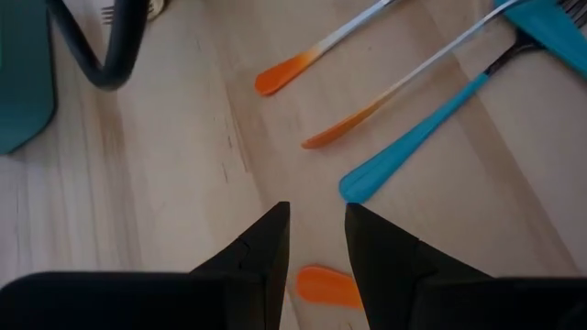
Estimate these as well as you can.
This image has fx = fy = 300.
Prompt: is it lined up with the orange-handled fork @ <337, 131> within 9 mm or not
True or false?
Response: False

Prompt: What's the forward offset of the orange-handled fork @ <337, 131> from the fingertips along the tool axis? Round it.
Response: 7 cm

